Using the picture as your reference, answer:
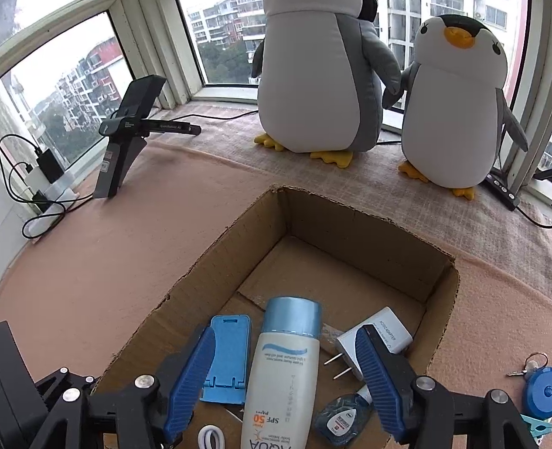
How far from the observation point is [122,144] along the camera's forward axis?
1.255 feet

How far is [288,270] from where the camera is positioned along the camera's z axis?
241 mm

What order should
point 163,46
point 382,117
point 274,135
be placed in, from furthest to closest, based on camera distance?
point 163,46 > point 274,135 > point 382,117

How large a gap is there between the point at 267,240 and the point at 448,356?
0.193m

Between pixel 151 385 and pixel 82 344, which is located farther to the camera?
pixel 82 344

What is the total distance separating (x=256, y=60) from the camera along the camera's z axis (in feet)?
1.135

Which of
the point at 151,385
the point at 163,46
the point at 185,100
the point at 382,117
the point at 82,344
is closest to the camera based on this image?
the point at 151,385

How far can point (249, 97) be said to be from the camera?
504 millimetres

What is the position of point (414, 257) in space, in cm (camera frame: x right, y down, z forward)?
(10.3, 2.2, 18.1)

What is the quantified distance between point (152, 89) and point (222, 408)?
446 millimetres

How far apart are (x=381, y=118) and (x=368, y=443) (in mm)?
345

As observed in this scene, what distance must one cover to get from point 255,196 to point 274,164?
0.220ft

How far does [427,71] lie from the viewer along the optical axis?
21.6 cm

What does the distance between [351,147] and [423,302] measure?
0.213 m

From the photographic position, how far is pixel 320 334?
19.9 cm

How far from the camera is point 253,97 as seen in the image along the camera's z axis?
49.9 centimetres

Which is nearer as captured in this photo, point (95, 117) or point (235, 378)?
point (235, 378)

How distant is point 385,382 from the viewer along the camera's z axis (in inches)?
2.78

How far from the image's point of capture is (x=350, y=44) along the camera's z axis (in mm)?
242

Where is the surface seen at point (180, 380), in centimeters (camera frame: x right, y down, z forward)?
(-3.2, 4.9, 7.2)

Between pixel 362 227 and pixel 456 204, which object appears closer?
pixel 362 227

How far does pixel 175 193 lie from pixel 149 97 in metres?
0.179

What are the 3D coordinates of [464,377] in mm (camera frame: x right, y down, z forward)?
(154, 119, 152)
